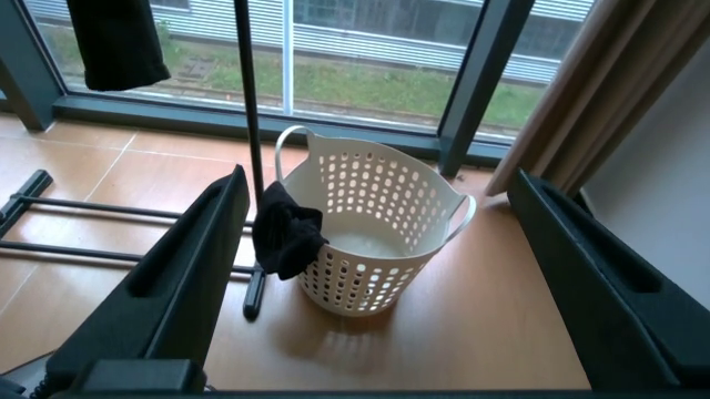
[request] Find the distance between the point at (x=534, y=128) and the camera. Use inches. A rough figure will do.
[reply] 42 inches.
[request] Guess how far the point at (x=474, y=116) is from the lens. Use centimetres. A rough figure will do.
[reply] 119 centimetres.
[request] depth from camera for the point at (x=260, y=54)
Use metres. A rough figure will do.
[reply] 1.28 metres.
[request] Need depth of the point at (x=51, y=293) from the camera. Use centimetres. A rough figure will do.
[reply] 88 centimetres.
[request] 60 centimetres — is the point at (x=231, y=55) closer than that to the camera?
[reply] No.
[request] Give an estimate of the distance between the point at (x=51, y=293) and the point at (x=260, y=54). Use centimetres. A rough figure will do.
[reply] 95 centimetres.
